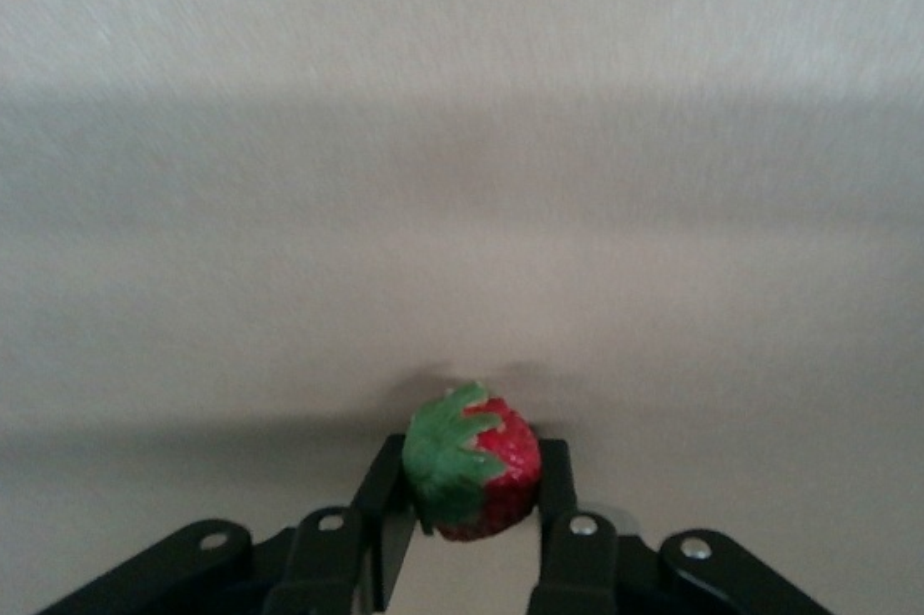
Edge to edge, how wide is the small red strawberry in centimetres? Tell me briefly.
The estimated width of the small red strawberry is 3.0 centimetres.

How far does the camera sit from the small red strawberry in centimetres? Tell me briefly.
From the lens, the small red strawberry is about 13.3 centimetres away.

